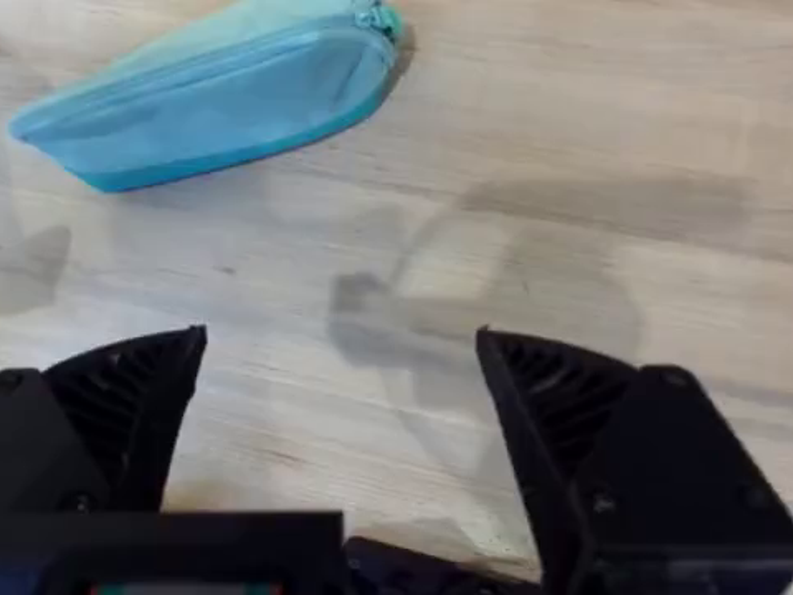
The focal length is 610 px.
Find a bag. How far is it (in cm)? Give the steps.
Location: (260, 80)
Edges: (41, 150), (400, 30)
Size in pixels = √((400 − 41)² + (150 − 30)²) = 379 px
True size ≈ 23.2 cm
Depth = focal length × true size ÷ size in pixels = 610 × 23.2 ÷ 379 = 37.3 cm
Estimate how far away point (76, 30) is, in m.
0.43
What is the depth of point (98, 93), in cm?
33.5
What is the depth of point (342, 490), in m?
0.43
